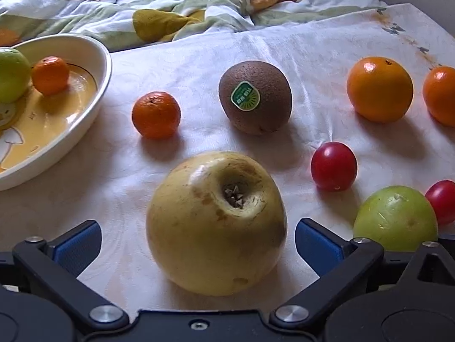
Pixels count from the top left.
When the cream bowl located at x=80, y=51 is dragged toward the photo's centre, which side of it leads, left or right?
right
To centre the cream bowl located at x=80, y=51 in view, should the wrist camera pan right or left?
left
